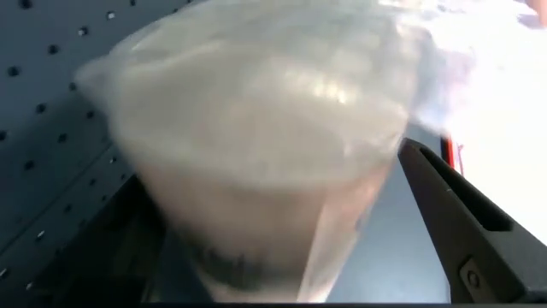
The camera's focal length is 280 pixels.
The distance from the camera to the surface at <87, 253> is 7.0 centimetres.
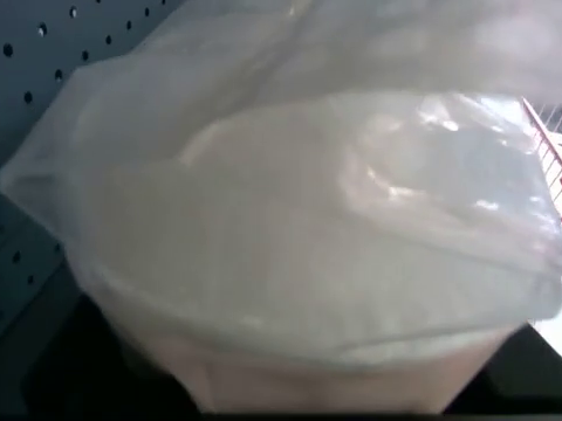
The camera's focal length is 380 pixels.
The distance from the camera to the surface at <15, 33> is 18.1 centimetres.
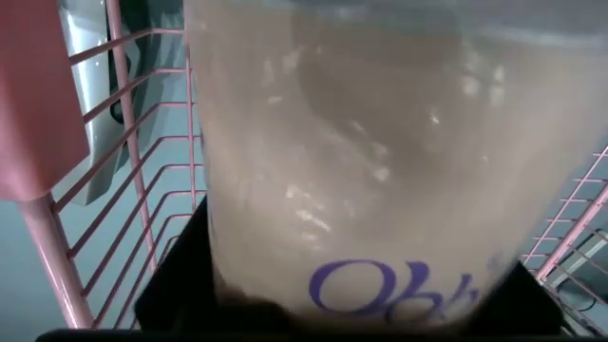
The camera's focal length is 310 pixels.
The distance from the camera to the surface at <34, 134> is 8.6 centimetres.
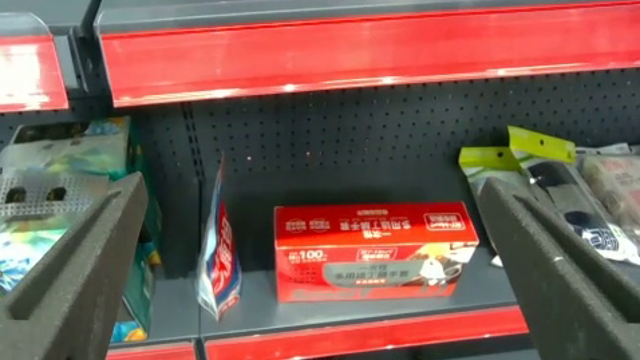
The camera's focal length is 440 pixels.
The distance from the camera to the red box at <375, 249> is 51.6 centimetres.
